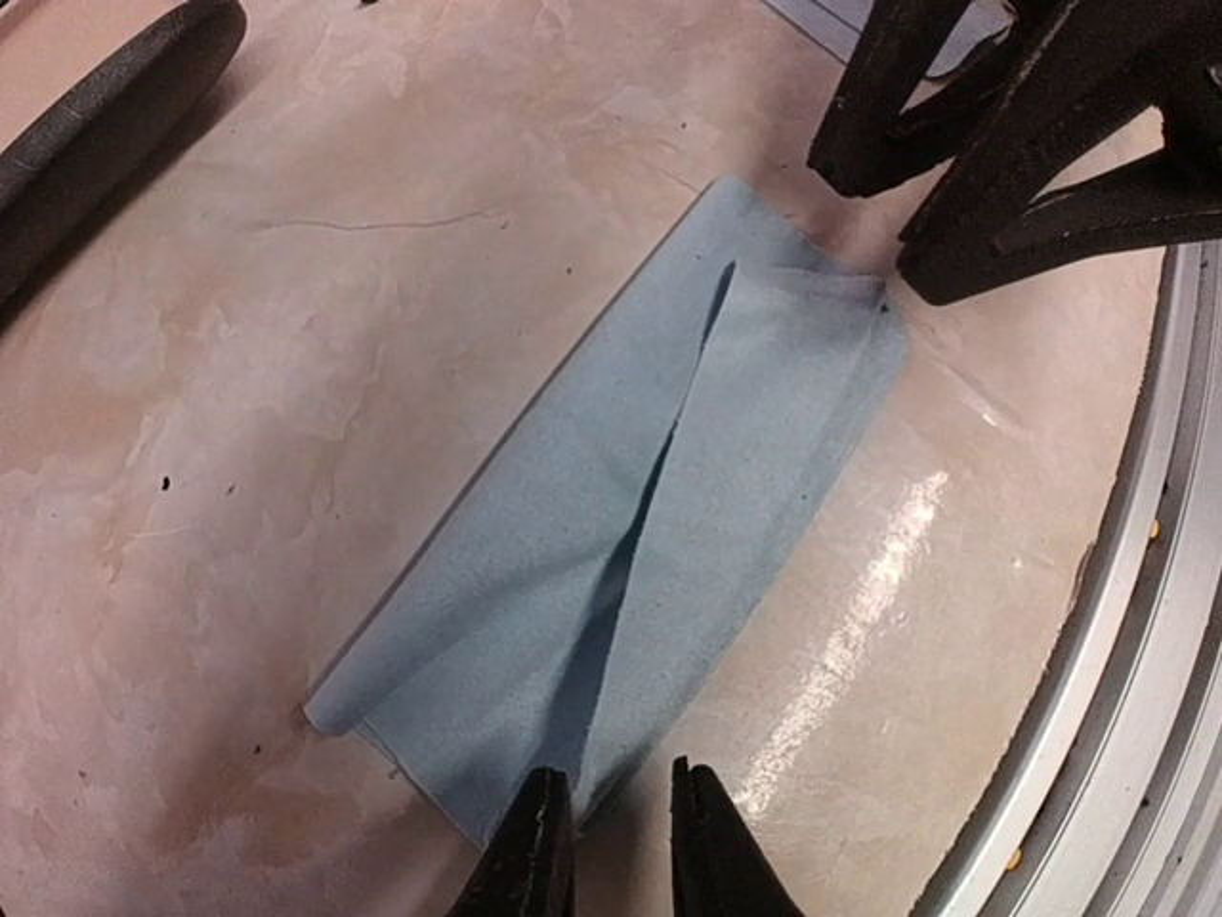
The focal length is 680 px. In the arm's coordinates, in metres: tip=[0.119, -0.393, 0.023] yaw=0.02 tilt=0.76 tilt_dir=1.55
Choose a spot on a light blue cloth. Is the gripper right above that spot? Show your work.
Light blue cloth: at (608, 553)
Going straight down, the gripper lands at: (617, 775)
Offset right in the picture ≈ -0.001 m
Offset up in the picture ≈ 0.040 m
Picture right, in the arm's axes = (cos(yaw), sin(yaw)) = (cos(0.02), sin(0.02)) = (1.000, 0.020)
Picture up, in the arm's axes = (-sin(yaw), cos(yaw)) = (-0.020, 1.000)
Move = offset right · picture right + offset up · picture up = -0.001 · (1.000, 0.020) + 0.040 · (-0.020, 1.000) = (-0.002, 0.040) m
Goal = tip + move = (0.119, -0.393) + (-0.002, 0.040) = (0.117, -0.353) m
Distance to move = √((-0.002)² + 0.040²) = 0.040 m
Lined up (within 0.02 m)? 0.040 ≥ 0.02, so no
